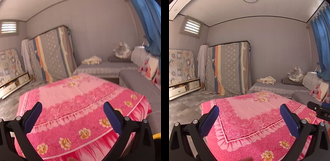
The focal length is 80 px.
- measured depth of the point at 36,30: 2.24 m
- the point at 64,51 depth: 1.91 m
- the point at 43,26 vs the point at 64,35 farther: The point at 43,26
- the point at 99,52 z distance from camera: 2.19 m
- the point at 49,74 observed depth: 2.29 m
